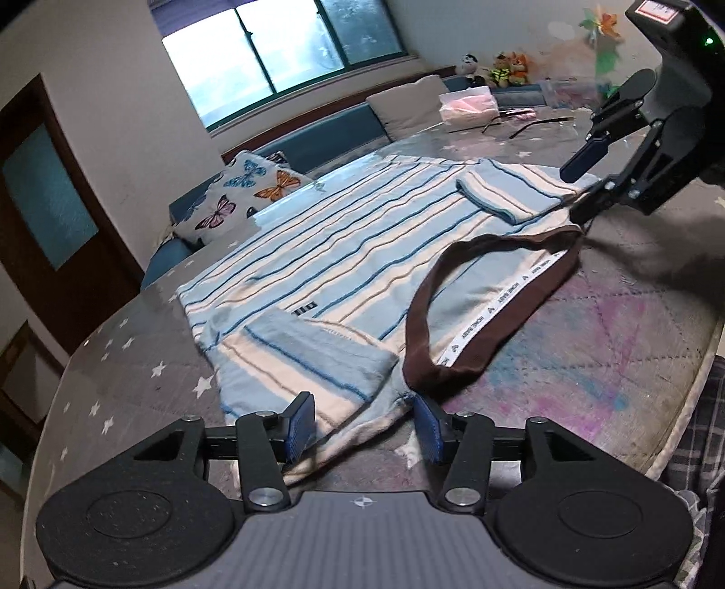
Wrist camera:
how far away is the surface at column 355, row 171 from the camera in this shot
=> I'd say 57.6 centimeters.
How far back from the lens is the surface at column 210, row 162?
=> Somewhere near 169.1 centimeters.
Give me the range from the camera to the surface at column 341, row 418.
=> That's 17.1 centimeters.
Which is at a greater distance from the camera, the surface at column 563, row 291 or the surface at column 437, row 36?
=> Probably the surface at column 437, row 36.
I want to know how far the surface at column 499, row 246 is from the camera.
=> Estimated at 23.8 centimeters.
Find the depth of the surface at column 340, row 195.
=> Somewhere near 48.6 centimeters.
